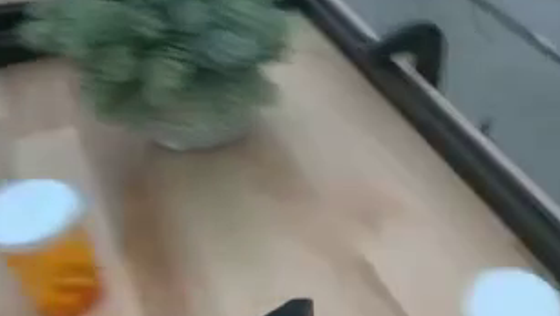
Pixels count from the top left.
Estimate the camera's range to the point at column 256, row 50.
Approximately 37.7 cm
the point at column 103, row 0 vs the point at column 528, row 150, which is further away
The point at column 528, row 150
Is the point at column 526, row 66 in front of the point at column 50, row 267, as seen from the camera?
No
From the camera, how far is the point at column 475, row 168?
Approximately 39.6 cm
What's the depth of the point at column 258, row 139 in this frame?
Approximately 45.5 cm
